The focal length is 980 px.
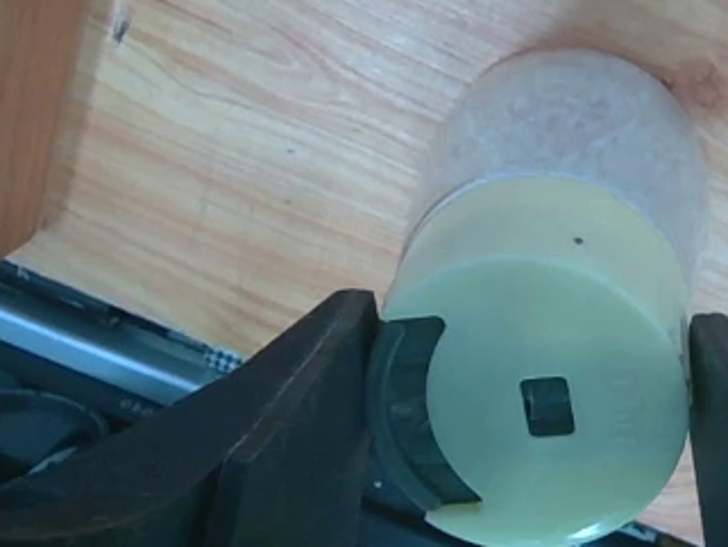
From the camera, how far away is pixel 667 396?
127 millimetres

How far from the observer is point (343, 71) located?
0.23 meters

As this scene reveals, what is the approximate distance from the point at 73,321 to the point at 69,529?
0.23 meters

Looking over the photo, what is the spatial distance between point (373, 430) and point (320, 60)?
0.403 ft

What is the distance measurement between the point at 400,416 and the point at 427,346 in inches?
0.40

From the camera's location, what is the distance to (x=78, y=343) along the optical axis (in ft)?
0.94

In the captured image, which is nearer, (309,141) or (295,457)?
(295,457)

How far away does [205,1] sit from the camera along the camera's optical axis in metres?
0.24

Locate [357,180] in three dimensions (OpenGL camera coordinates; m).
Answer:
(-0.001, 0.023, -0.244)

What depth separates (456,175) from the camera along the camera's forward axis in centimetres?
16.5

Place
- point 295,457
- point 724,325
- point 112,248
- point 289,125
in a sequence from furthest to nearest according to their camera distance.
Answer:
1. point 112,248
2. point 289,125
3. point 724,325
4. point 295,457

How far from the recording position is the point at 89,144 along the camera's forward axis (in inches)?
10.28

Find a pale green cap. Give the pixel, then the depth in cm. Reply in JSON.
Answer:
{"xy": [554, 393], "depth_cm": 12.9}

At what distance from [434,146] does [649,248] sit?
0.252ft

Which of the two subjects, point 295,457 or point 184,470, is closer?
point 184,470

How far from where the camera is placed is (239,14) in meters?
0.24

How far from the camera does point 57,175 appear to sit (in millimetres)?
266

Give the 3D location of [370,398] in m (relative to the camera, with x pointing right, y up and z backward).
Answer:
(0.002, -0.017, -0.135)
